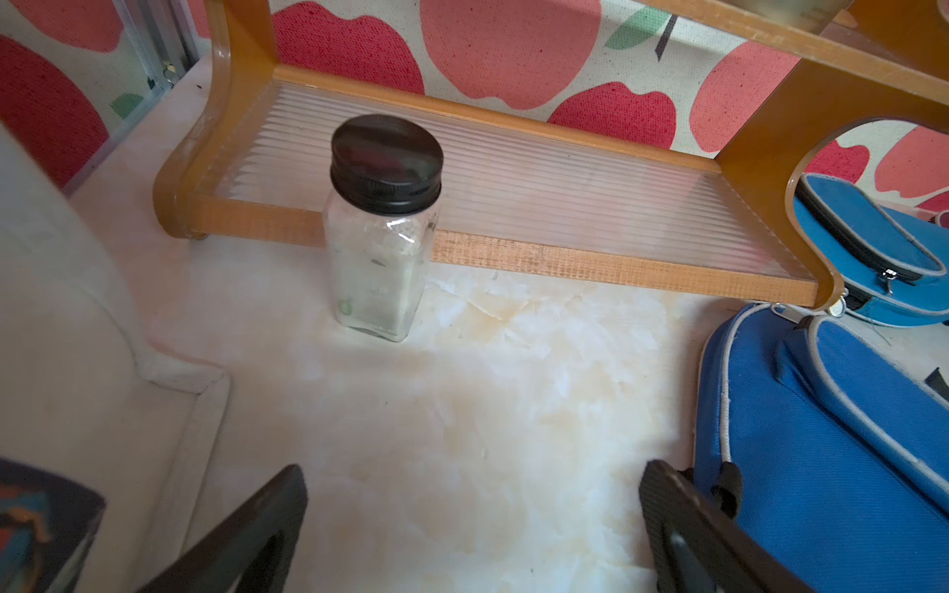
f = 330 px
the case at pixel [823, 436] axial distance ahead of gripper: 6 centimetres
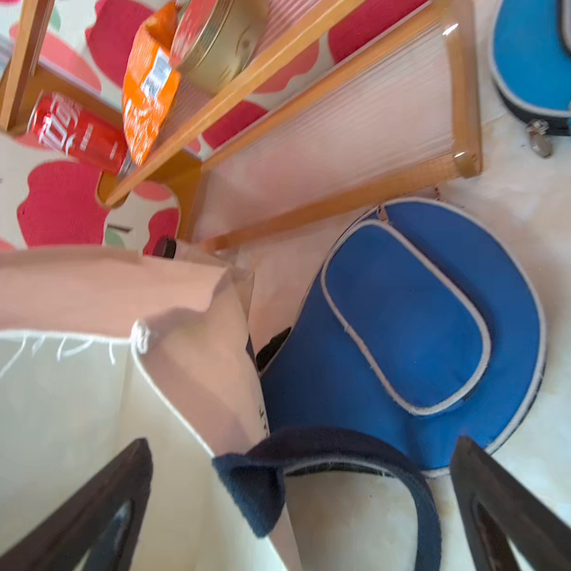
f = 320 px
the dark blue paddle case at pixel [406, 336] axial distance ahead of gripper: 13 centimetres
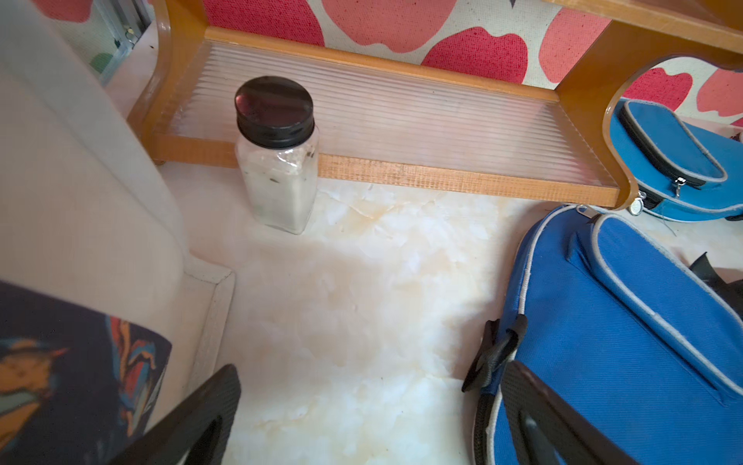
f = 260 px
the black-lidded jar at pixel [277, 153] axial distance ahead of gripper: 9 centimetres
